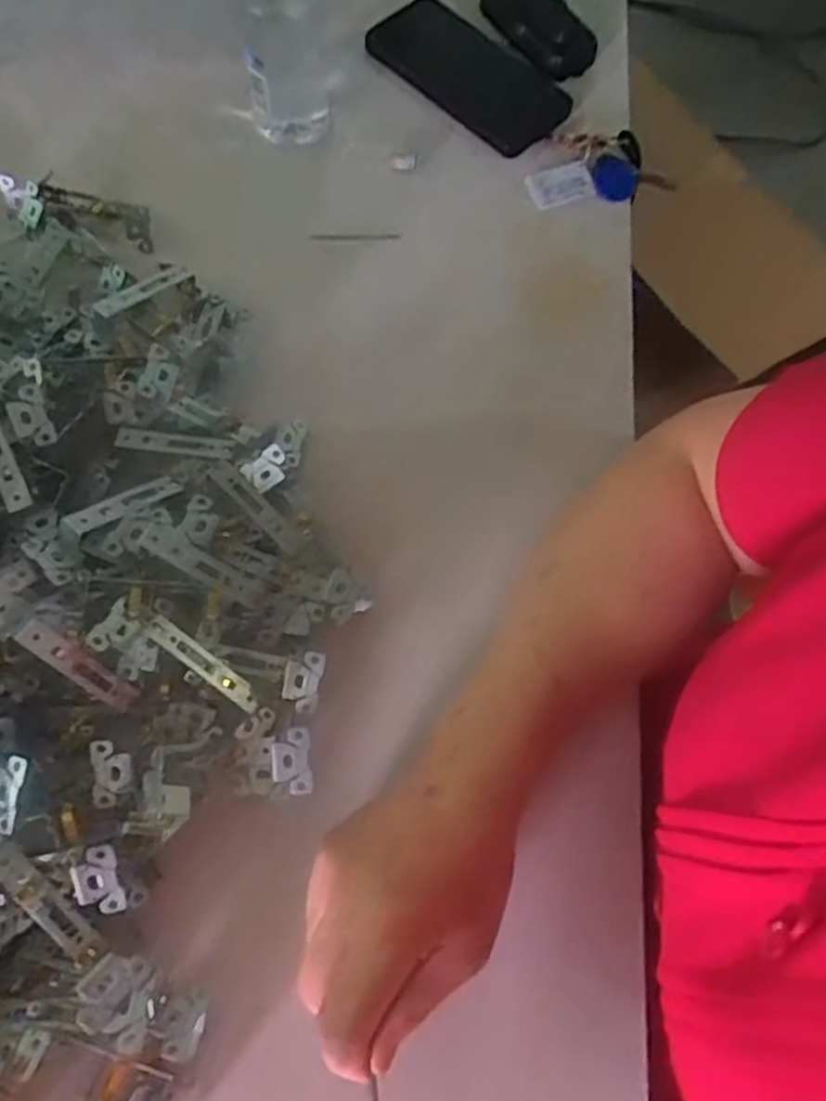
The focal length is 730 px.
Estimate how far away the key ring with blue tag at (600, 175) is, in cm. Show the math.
Edge pixels: (528, 194), (674, 182)
Actual size ≈ 11.2 cm
Apparent size = √((674 − 528)² + (194 − 182)²) = 146 px
Distance from the camera = focal length × actual size ÷ apparent size = 730 × 11.2 ÷ 146 = 56.0 cm
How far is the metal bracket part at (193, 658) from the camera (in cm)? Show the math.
Edge pixels: (147, 619), (257, 705)
Actual size ≈ 7.1 cm
Apparent size = √((257 − 147)² + (705 − 619)²) = 140 px
Distance from the camera = focal length × actual size ÷ apparent size = 730 × 7.1 ÷ 140 = 37.0 cm
